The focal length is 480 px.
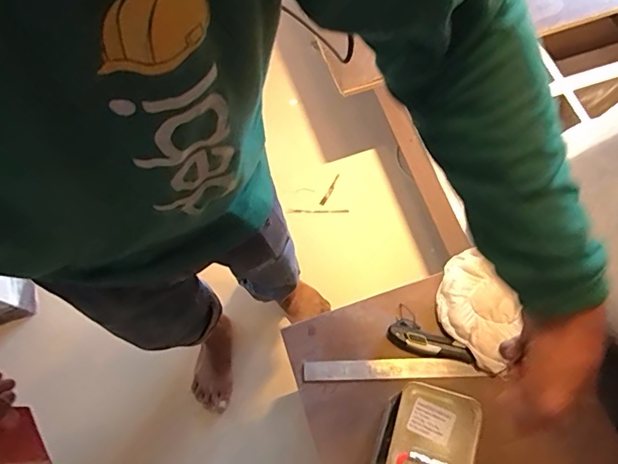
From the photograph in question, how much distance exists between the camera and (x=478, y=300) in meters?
0.770

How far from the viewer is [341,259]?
53.10 inches

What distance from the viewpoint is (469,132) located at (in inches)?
13.00

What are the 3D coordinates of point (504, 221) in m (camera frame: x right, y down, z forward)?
(0.142, -0.007, 0.342)

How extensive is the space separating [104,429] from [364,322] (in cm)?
105.2

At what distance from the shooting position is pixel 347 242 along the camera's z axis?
1373 millimetres

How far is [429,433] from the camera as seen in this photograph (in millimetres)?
506

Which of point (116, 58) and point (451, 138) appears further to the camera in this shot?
point (451, 138)

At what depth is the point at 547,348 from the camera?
1.148 ft

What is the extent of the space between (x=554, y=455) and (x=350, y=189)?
35.68 inches

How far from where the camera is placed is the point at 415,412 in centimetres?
51.6

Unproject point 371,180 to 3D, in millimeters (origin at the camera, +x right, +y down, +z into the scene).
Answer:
(190, -157, 1441)

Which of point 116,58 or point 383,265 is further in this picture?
point 383,265

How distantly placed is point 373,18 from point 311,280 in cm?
107.1

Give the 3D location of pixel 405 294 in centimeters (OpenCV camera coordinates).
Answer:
(16.4, 10.5, 80.4)

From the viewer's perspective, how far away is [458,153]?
0.350 m

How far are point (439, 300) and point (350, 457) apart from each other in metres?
0.279

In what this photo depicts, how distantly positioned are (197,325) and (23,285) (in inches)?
23.48

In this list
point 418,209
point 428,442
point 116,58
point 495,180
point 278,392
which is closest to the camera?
point 116,58

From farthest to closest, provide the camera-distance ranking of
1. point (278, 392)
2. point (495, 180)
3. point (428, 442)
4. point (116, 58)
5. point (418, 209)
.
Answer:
point (418, 209) → point (278, 392) → point (428, 442) → point (495, 180) → point (116, 58)

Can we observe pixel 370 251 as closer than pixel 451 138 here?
No

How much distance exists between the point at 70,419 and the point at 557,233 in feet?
4.941

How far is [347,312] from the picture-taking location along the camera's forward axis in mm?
800
